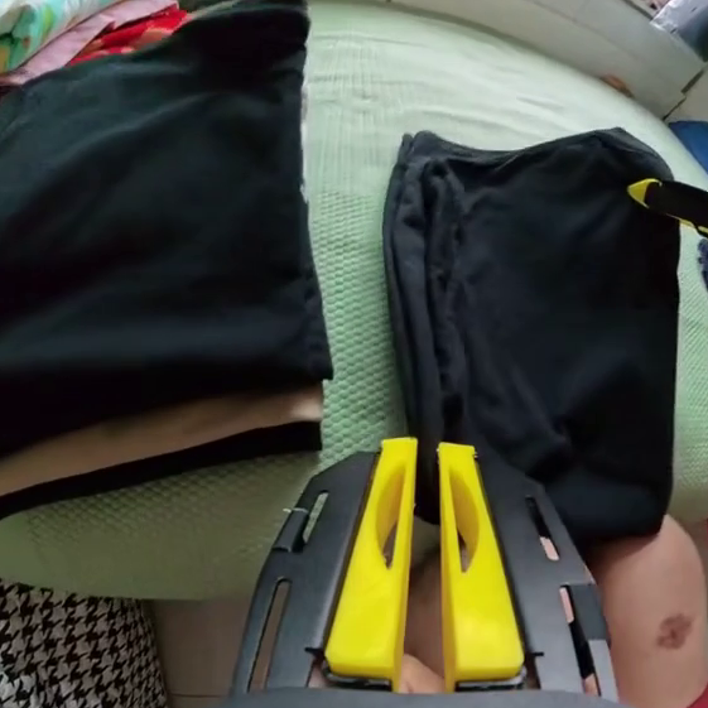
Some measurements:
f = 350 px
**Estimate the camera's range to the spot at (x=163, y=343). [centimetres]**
Roughly 20.3 centimetres.

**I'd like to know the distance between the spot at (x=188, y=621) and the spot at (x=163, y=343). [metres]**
0.788 metres or so.

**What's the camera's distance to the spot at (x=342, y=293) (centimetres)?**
It's roughly 35.2 centimetres from the lens.

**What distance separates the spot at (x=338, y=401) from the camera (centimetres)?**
31.0 centimetres from the camera.

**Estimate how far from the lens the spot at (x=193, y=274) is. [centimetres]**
Maybe 22.8 centimetres.

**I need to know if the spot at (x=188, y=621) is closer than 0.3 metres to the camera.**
No.

